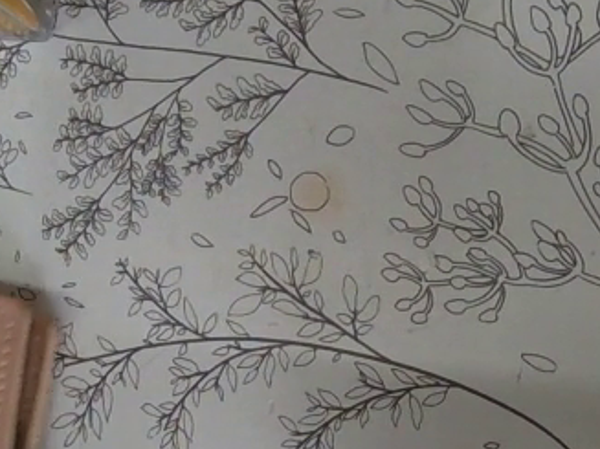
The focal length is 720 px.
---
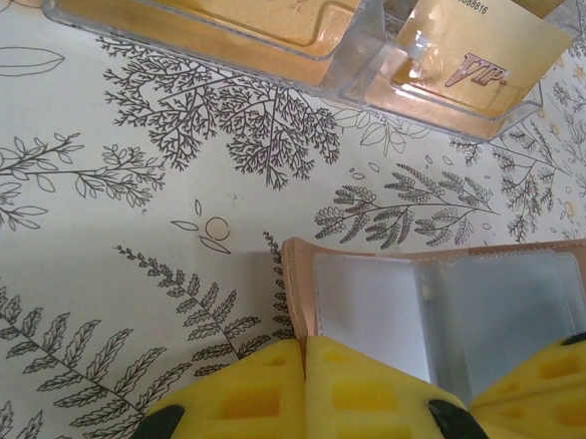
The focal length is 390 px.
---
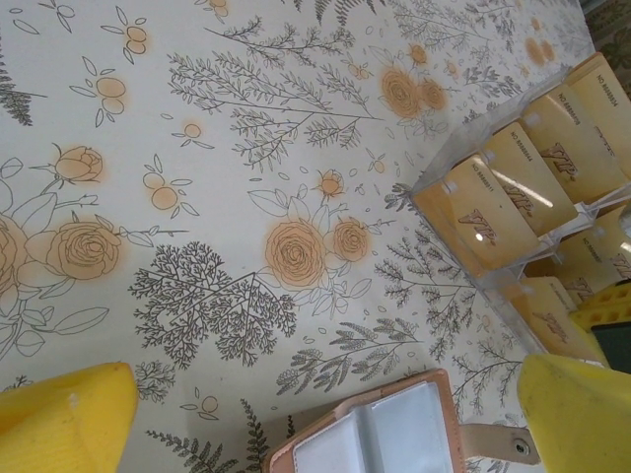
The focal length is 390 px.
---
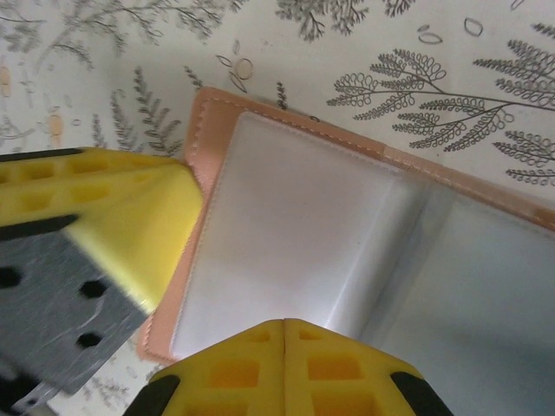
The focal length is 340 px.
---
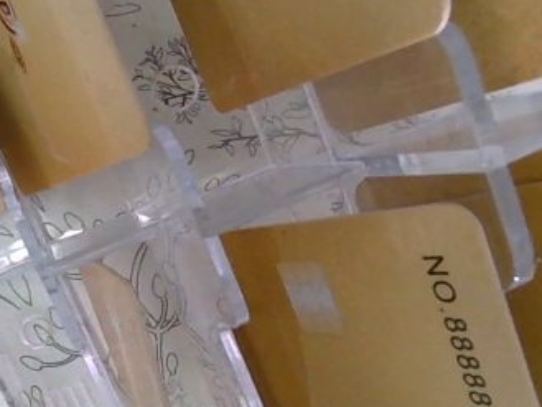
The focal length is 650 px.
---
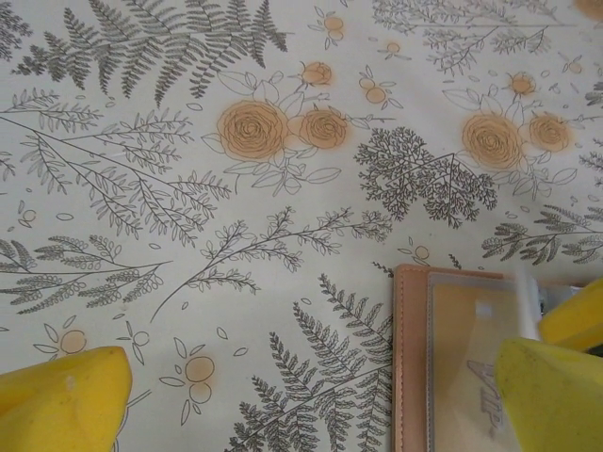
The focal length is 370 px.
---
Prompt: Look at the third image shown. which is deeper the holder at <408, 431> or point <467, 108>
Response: Point <467, 108>

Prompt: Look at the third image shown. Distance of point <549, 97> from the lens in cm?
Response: 25.4 centimetres

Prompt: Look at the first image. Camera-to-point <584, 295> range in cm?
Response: 14.0 centimetres

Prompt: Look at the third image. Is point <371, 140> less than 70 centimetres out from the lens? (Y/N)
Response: Y

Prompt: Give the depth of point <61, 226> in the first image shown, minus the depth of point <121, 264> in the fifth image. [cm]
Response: 2.8 centimetres

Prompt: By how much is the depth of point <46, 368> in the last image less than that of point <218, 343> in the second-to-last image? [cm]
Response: 5.9 centimetres

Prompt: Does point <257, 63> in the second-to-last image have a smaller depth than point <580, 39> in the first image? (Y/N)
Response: Y

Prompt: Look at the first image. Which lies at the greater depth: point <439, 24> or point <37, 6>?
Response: Point <37, 6>

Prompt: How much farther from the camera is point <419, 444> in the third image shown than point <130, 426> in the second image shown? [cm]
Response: 13.5 centimetres

